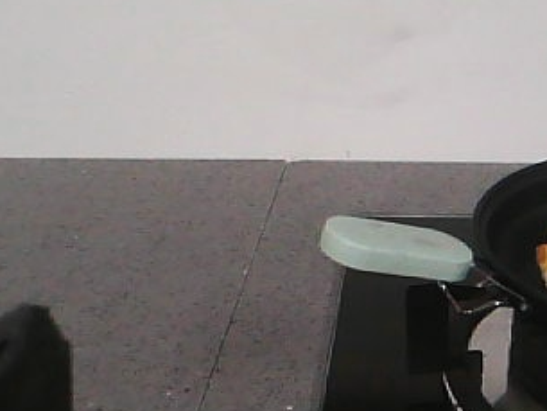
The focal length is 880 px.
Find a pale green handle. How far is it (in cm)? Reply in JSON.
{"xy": [359, 243], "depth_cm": 33.9}
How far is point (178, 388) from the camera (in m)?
0.446
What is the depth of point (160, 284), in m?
0.535
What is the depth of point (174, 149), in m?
0.698
